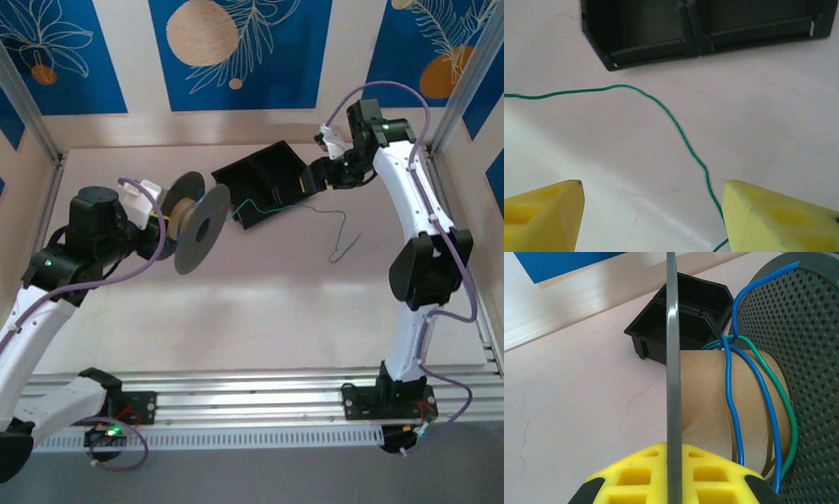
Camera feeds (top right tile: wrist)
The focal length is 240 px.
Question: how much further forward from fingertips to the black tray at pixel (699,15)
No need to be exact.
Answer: 17 cm

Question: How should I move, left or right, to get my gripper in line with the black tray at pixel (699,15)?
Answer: Right

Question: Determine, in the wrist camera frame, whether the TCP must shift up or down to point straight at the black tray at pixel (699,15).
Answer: Up

